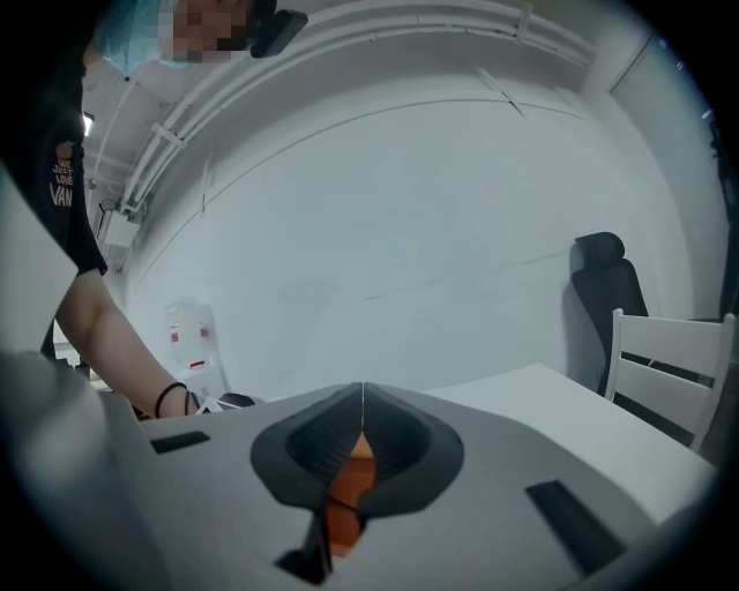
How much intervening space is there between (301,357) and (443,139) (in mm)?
1331

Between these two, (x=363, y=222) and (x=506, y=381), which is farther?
(x=363, y=222)

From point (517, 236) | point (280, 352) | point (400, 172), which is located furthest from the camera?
point (280, 352)

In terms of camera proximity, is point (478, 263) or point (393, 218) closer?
point (478, 263)

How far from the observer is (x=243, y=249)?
89.5 centimetres

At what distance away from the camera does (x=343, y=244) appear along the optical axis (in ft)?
2.525

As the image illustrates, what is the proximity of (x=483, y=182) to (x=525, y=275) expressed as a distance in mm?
466

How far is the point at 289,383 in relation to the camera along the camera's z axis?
81.6 cm

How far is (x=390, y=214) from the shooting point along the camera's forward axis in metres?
0.731

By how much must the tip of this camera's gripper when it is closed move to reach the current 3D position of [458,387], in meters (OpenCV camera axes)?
(0.257, 0.201, 0.314)

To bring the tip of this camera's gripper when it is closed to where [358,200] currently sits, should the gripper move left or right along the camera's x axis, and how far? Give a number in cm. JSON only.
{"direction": "left", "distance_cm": 4.1}

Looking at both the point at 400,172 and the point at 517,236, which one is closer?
the point at 517,236

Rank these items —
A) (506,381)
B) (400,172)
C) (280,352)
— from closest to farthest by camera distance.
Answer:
1. (506,381)
2. (400,172)
3. (280,352)

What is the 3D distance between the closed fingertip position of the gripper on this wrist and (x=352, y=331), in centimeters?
65.8

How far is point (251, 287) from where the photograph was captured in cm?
87.3

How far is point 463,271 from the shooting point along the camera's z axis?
2.186ft

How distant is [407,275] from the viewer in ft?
2.339

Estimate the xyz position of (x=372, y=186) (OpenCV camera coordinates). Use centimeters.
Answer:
(1.7, -51.9, 75.0)

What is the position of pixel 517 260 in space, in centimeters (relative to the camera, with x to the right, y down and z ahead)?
(64.8, -15.4, 61.6)

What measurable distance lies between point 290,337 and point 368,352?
40.0 centimetres

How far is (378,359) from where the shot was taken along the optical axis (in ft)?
2.388

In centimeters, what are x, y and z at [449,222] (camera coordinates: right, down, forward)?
(34.8, -31.7, 68.0)

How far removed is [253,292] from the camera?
2.852 ft

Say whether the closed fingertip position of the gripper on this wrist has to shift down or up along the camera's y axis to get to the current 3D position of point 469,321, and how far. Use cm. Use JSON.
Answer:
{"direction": "down", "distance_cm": 5.3}

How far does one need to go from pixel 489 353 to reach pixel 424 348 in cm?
28.5

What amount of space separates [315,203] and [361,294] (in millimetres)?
523

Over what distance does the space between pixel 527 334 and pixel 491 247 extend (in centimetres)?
41.2
